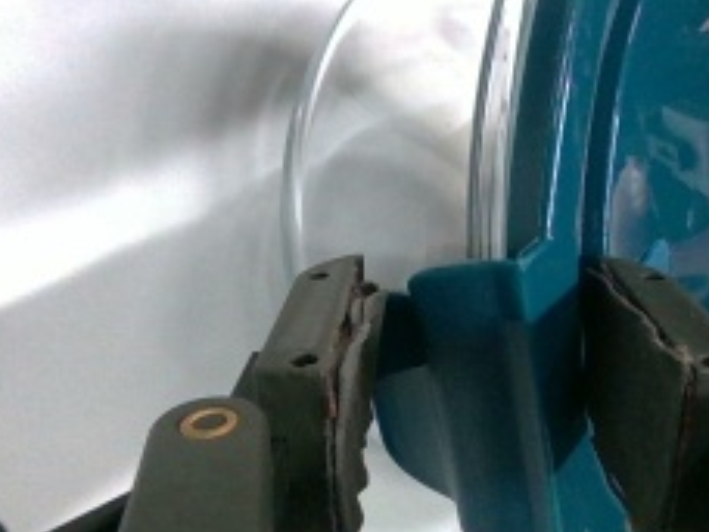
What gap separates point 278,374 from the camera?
0.241 feet

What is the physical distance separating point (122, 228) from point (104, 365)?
3.1 centimetres

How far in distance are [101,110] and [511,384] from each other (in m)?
0.11

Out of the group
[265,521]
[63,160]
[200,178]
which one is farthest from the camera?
[200,178]

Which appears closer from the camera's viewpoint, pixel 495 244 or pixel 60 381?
pixel 495 244

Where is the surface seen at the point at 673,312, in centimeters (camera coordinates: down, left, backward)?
(0.6, -4.0, -8.2)

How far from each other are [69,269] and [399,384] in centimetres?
7.4

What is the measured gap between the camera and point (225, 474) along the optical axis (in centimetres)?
6.1

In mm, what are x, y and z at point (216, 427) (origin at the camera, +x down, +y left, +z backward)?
(17, 14, -71)

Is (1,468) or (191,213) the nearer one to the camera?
(1,468)

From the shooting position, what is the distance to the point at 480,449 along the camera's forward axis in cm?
9.7

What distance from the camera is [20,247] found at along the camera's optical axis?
13.7 centimetres

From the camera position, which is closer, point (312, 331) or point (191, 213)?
point (312, 331)

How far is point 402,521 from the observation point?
0.17 meters

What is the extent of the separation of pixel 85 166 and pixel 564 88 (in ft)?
0.34

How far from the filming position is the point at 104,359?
5.53 inches

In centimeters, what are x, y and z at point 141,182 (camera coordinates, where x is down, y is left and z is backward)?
(-1.9, 4.8, -15.9)

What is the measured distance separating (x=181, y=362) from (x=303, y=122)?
78mm

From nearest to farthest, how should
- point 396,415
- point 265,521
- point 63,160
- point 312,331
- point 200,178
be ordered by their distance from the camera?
point 265,521
point 312,331
point 396,415
point 63,160
point 200,178

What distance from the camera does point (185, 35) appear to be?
0.18 m

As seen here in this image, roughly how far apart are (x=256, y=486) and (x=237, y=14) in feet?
0.54

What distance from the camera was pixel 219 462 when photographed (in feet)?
0.21

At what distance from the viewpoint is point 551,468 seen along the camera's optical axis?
9.4cm
